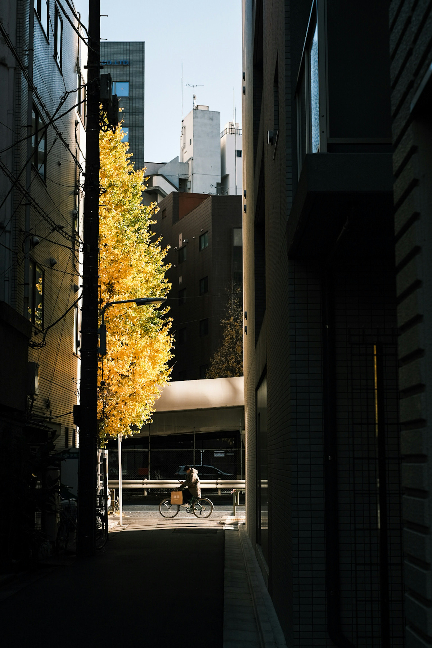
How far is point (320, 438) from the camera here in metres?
6.34

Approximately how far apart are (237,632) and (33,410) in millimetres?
10136

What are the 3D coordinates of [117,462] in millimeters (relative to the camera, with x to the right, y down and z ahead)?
(-5306, 7493, 39250)

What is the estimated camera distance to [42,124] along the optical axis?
18219mm

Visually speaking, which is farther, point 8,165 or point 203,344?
point 203,344

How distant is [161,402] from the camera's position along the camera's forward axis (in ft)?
110

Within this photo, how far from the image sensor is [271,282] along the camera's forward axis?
9266 millimetres

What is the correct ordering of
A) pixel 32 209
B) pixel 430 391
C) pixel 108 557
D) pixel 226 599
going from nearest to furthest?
pixel 430 391 < pixel 226 599 < pixel 108 557 < pixel 32 209

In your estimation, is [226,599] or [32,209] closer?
[226,599]

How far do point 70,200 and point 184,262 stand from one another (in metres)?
28.9

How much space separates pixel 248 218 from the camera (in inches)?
700

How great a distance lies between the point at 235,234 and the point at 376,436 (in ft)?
134

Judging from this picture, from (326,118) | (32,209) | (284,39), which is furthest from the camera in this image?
(32,209)

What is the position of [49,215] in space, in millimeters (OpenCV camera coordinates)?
(-4298, -2791, 18734)

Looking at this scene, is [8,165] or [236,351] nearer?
[8,165]

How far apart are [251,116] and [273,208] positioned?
7.36m

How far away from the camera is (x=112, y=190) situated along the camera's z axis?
84.8 feet

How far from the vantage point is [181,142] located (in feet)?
233

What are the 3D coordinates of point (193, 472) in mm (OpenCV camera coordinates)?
(-718, 4785, 23359)

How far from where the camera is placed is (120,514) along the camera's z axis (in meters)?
21.9

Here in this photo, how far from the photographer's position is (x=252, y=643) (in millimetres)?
7488

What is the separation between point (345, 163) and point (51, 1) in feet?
55.9

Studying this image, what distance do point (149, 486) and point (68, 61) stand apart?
1808cm
